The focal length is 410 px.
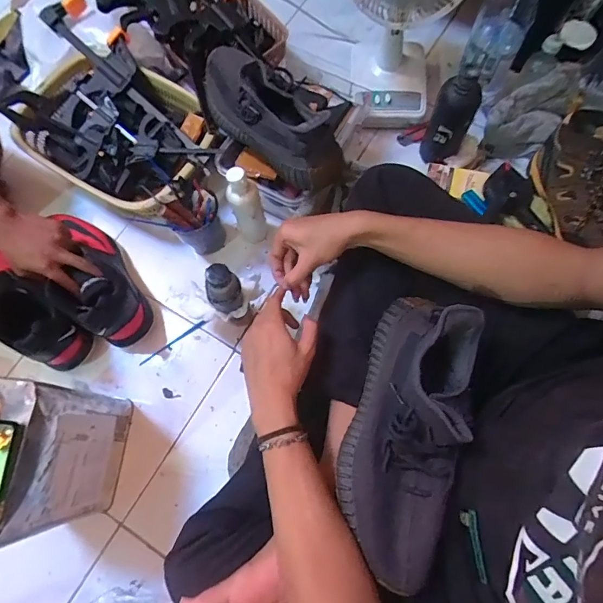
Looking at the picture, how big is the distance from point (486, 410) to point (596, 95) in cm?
69.3

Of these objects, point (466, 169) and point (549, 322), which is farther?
point (466, 169)

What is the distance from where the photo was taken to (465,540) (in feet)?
1.486

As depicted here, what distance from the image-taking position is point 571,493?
13.69 inches

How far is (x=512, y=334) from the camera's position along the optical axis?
0.499 metres

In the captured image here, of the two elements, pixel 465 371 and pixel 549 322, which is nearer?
pixel 465 371

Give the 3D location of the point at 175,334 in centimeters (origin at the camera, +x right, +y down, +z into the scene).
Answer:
(-23.7, 6.2, 77.9)

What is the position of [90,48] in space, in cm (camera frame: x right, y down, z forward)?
(-37.8, -45.3, 74.1)

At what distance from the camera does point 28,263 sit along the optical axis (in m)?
0.607

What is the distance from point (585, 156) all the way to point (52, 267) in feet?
2.617

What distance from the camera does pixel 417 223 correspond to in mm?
484

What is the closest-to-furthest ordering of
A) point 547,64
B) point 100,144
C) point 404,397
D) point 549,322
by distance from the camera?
point 404,397, point 549,322, point 100,144, point 547,64

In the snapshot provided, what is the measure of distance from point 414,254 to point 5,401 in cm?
48.1

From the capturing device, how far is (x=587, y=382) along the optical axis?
43.4 cm

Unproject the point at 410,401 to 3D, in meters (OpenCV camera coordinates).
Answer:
(0.114, 0.105, 0.435)

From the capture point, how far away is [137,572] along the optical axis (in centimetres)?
57.9

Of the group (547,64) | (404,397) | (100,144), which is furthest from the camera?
(547,64)

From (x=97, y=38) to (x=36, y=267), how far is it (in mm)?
440

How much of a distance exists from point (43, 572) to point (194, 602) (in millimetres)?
380

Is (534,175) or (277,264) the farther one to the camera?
(534,175)

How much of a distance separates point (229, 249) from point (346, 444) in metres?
0.406

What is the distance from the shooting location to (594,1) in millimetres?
791

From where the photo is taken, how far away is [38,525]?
0.449 metres
